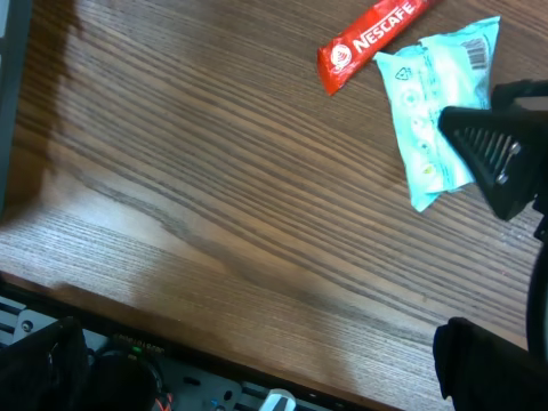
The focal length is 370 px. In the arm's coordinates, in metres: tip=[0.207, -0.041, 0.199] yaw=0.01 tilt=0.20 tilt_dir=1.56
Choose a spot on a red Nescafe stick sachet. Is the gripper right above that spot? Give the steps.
Red Nescafe stick sachet: pixel (352, 49)
Where the gripper would land: (263, 180)
Error right in the picture ≈ 0.062 m
Error up in the picture ≈ 0.099 m
Picture right, in the arm's axes = (cos(yaw), sin(yaw)) = (cos(0.01), sin(0.01)) = (1.000, 0.010)
Picture up, in the arm's axes = (-sin(yaw), cos(yaw)) = (-0.010, 1.000)
Move = error right · picture right + error up · picture up = 0.062 · (1.000, 0.010) + 0.099 · (-0.010, 1.000) = (0.061, 0.100) m
Goal = tip + move = (0.207, -0.041) + (0.061, 0.100) = (0.268, 0.059) m
Distance to move = √(0.061² + 0.100²) = 0.117 m
Lined up (within 0.02 m)? 0.117 ≥ 0.02, so no
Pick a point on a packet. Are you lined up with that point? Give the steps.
Packet: pixel (436, 73)
Where the gripper would land: (263, 180)
Error right in the picture ≈ 0.114 m
Error up in the picture ≈ 0.081 m
Picture right, in the arm's axes = (cos(yaw), sin(yaw)) = (cos(0.01), sin(0.01)) = (1.000, 0.010)
Picture up, in the arm's axes = (-sin(yaw), cos(yaw)) = (-0.010, 1.000)
Move = error right · picture right + error up · picture up = 0.114 · (1.000, 0.010) + 0.081 · (-0.010, 1.000) = (0.113, 0.082) m
Goal = tip + move = (0.207, -0.041) + (0.113, 0.082) = (0.320, 0.041) m
Distance to move = √(0.113² + 0.082²) = 0.140 m
Lined up (within 0.02 m)? 0.140 ≥ 0.02, so no
